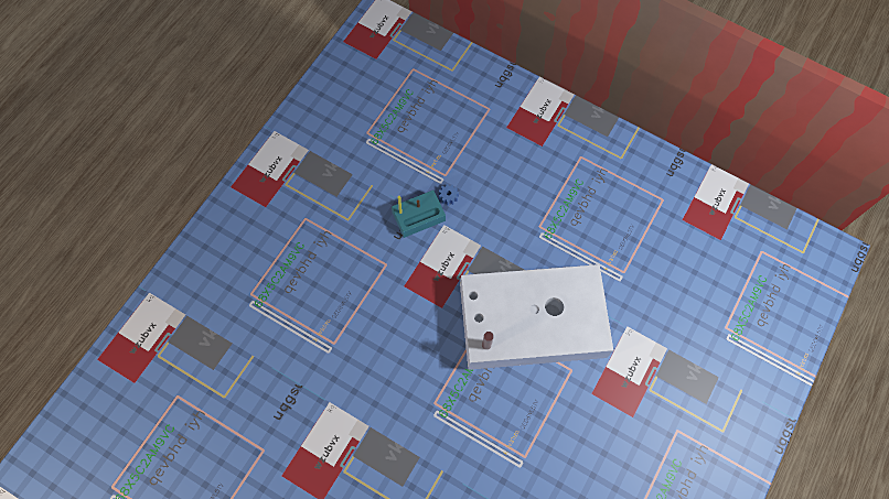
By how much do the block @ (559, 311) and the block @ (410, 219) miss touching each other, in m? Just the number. 0.10
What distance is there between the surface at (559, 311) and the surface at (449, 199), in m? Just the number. 0.24
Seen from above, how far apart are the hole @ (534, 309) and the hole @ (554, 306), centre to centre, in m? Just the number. 0.03
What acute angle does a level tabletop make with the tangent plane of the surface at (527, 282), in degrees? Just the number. 0
